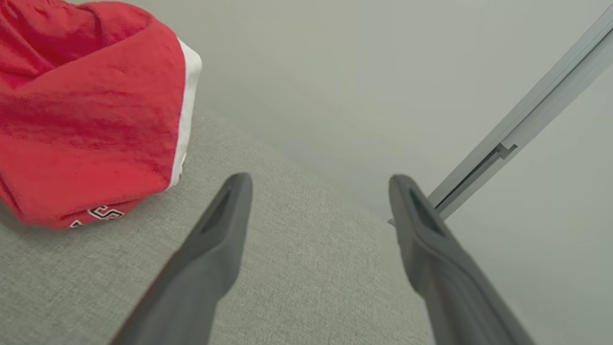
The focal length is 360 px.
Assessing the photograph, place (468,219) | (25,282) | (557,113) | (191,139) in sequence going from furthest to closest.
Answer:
(468,219), (557,113), (191,139), (25,282)

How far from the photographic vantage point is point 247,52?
2.259ft

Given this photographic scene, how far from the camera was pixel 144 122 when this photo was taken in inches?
9.05

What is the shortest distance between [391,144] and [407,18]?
9.17 inches

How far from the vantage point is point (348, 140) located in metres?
0.723

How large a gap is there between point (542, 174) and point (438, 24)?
0.355 meters

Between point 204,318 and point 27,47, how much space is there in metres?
0.214

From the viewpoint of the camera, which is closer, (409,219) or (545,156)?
(409,219)

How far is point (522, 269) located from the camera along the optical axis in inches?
30.17

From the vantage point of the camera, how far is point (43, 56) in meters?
0.215

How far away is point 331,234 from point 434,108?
1.329 feet

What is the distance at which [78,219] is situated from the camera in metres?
0.217

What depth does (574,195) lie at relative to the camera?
2.202ft

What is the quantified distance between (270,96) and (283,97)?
0.027 metres

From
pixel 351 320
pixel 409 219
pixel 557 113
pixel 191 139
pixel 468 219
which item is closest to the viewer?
pixel 409 219

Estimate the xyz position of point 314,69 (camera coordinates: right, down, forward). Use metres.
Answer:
(0.016, -0.192, 0.675)

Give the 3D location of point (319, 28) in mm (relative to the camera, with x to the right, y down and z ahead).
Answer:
(23, -257, 643)

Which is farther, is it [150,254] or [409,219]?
[150,254]

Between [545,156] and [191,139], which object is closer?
[191,139]

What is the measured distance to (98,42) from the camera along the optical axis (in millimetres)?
222

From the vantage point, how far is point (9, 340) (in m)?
0.176

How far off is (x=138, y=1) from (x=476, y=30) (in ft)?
2.020

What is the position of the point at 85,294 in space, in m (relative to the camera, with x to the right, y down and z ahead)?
(-0.121, 0.067, 0.207)
